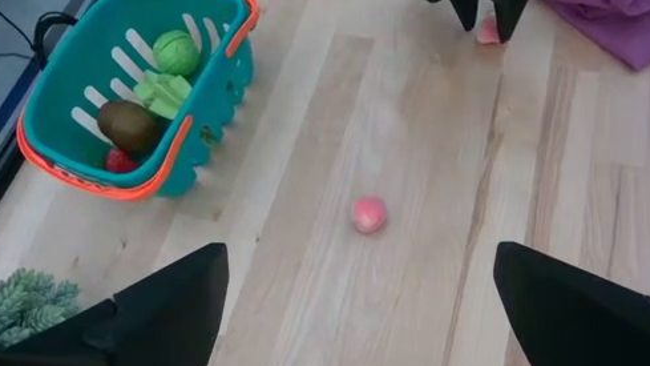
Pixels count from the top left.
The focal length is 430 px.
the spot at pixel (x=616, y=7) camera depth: 42.2 cm.
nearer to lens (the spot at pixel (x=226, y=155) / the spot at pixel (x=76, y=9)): The spot at pixel (x=226, y=155).
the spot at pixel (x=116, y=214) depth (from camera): 44.4 cm.
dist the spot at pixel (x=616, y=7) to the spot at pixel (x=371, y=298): 37.1 cm.
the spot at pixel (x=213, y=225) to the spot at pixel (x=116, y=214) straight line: 10.8 cm.
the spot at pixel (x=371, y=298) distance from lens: 37.9 cm.
